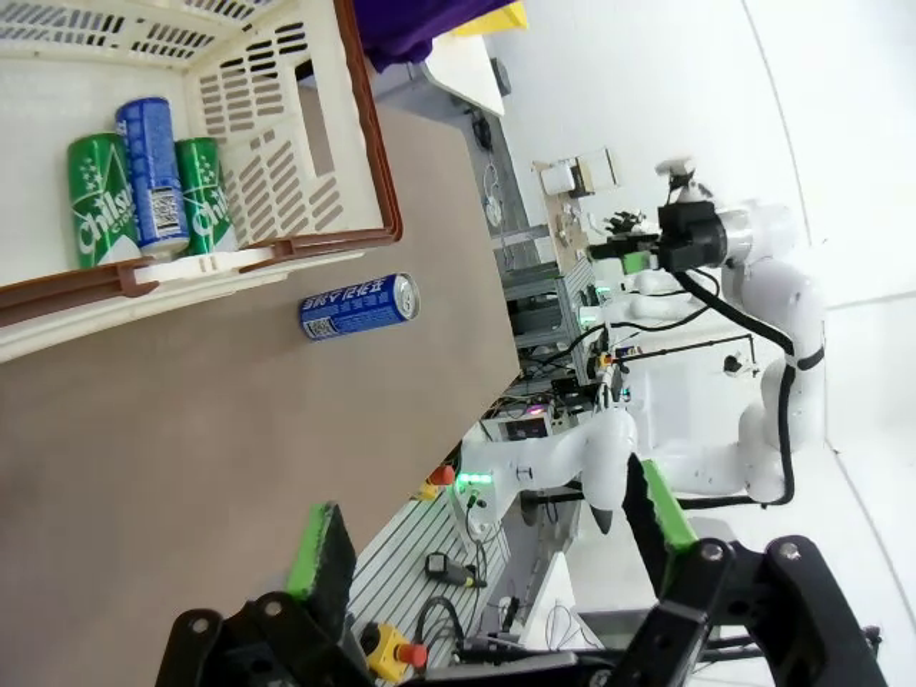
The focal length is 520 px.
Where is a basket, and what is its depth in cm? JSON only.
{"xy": [359, 172], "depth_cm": 38.1}
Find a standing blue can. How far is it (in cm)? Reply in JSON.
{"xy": [359, 304], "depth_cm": 53.6}
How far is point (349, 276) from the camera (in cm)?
67.2
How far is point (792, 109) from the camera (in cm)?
320.3
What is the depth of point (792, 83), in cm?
312.5
